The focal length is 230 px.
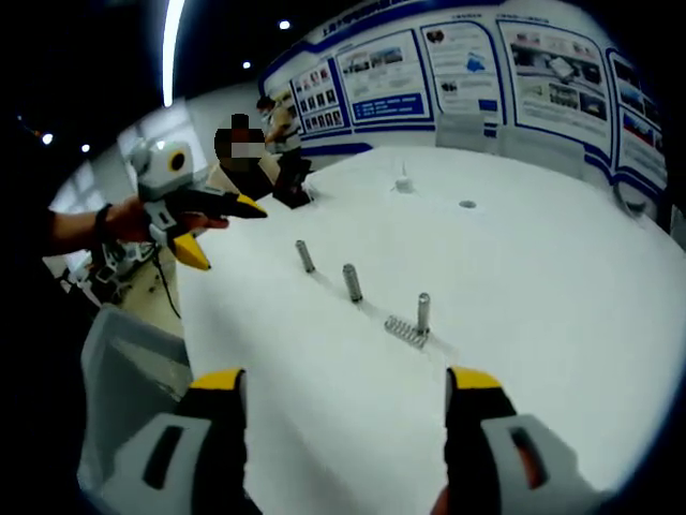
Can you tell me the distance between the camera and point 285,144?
2147 mm

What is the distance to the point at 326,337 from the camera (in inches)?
10.26

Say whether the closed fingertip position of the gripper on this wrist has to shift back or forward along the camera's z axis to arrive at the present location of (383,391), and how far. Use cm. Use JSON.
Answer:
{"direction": "forward", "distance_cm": 6.8}

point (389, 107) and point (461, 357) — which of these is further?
point (389, 107)

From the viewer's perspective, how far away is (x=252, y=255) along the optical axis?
1.511 ft

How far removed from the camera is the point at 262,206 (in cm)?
72.2

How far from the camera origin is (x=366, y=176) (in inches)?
28.08

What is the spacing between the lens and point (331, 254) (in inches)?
15.53

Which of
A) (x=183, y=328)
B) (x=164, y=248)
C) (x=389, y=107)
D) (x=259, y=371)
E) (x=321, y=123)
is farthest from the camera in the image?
(x=164, y=248)

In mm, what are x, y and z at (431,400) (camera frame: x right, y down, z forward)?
(79, 126, 173)

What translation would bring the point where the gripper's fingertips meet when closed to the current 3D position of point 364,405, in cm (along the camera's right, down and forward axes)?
(1.4, 7.1, 6.0)

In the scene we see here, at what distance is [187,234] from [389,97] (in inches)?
102.51

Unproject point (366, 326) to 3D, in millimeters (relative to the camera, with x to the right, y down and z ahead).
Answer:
(23, 72, 261)

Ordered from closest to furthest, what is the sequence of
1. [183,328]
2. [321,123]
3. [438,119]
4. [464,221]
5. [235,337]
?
1. [235,337]
2. [183,328]
3. [464,221]
4. [438,119]
5. [321,123]

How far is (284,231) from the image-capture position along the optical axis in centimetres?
51.8

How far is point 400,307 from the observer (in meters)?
0.272

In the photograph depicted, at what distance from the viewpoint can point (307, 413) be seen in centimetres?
18.8

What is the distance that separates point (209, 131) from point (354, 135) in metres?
2.963

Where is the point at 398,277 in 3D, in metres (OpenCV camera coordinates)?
(0.073, 0.016, 0.314)

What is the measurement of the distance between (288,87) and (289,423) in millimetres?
4212

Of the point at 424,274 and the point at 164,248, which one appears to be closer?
the point at 424,274

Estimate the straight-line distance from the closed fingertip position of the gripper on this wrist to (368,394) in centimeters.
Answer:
9.6

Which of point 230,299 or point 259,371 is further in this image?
point 230,299

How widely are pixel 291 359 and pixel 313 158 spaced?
3.938m

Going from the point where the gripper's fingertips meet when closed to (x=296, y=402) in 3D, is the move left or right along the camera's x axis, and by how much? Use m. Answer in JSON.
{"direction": "left", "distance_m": 0.056}

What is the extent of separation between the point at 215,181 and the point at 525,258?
1146 mm

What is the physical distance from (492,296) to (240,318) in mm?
362
